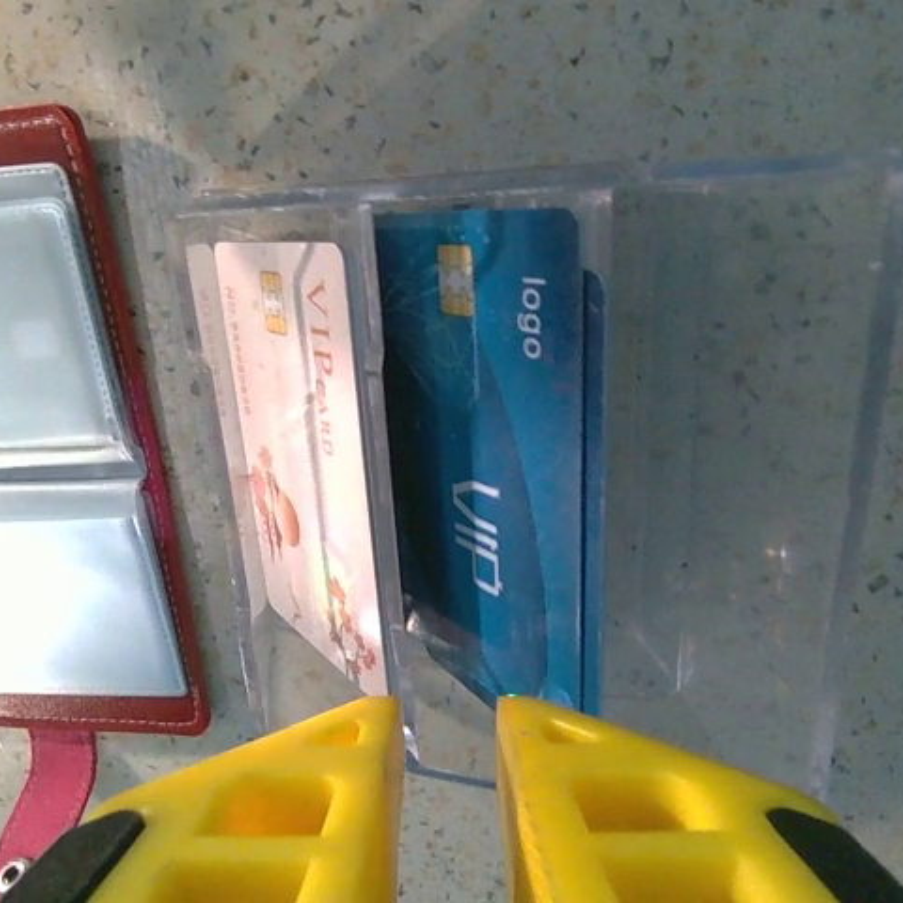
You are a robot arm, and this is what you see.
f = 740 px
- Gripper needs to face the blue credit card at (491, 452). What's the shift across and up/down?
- Right by 7 mm, up by 21 mm
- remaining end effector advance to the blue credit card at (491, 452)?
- 39 mm
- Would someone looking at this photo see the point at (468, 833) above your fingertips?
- No
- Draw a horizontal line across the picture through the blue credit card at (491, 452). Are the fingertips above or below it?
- Below
